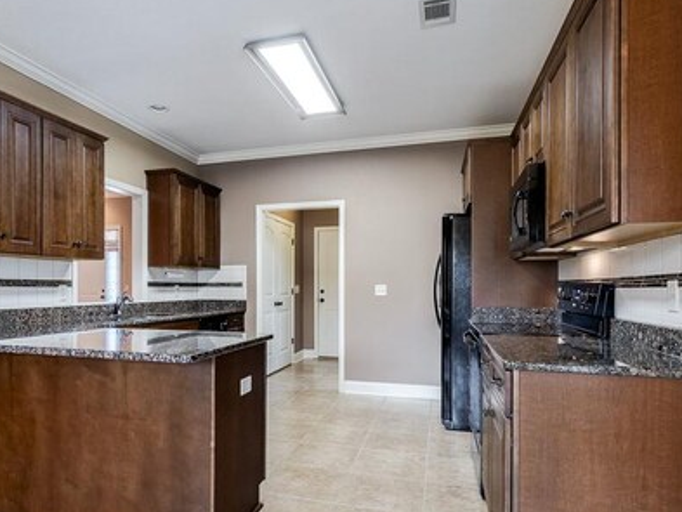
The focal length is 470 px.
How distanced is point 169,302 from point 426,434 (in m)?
3.05

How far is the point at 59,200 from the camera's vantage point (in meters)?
3.19

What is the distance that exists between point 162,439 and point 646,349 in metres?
2.20

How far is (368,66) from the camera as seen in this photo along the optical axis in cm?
363

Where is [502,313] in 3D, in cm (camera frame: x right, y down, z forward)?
(127, 48, 402)

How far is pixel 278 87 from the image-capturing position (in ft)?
12.7

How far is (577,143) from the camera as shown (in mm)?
2182

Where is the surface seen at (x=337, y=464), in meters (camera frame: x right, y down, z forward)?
(-0.04, 1.42, 3.15)

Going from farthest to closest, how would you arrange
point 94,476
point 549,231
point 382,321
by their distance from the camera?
point 382,321, point 549,231, point 94,476

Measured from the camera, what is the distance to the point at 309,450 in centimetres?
340

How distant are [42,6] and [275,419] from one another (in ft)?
11.4

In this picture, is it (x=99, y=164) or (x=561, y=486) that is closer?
(x=561, y=486)

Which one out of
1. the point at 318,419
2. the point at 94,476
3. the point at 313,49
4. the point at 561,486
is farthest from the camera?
the point at 318,419

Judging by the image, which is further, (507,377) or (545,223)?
(545,223)

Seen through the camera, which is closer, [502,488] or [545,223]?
[502,488]

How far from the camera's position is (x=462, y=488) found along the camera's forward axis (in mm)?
2865

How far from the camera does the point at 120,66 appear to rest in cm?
344

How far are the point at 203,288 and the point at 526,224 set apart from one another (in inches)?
160

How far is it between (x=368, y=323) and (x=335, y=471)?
2.40m

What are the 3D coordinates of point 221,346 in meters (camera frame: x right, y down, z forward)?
(-0.54, 0.41, 2.04)

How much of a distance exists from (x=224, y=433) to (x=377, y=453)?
1.69 meters

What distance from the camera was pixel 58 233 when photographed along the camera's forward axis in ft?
10.4

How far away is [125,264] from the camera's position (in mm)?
6372
